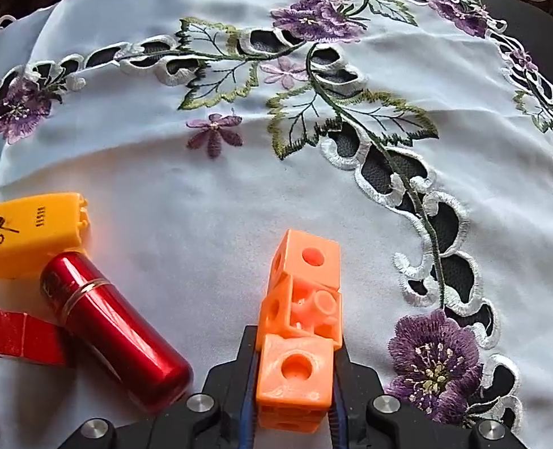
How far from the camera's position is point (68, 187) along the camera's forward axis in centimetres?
15.1

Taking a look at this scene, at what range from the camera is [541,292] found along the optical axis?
140 millimetres

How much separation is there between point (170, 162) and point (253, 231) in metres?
0.054

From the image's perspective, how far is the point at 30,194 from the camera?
0.148 metres

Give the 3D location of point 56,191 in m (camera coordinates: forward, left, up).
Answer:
(0.150, 0.111, 0.018)

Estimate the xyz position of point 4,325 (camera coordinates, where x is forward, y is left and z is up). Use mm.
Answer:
(87, 92, -32)

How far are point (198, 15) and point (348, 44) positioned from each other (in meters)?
0.107

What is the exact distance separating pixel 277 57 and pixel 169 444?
20.1cm

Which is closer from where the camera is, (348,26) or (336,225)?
(336,225)

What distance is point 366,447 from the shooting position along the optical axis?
0.215 feet

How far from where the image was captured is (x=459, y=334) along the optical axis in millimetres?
130

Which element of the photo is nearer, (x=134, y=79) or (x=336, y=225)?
(x=336, y=225)

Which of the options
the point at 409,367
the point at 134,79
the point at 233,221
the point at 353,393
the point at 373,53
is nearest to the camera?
the point at 353,393

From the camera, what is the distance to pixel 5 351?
0.084m

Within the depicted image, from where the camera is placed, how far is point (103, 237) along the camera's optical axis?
142mm

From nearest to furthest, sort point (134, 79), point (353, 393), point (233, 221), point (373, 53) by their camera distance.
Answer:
1. point (353, 393)
2. point (233, 221)
3. point (134, 79)
4. point (373, 53)

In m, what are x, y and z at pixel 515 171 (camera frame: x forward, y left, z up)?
(0.171, -0.143, 0.034)

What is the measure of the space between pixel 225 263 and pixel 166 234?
0.096 feet

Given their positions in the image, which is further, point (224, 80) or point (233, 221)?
point (224, 80)

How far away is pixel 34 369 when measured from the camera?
11.4 centimetres

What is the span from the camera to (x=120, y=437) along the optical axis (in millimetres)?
66

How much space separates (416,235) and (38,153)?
20.3 cm

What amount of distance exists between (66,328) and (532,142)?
27.6 centimetres
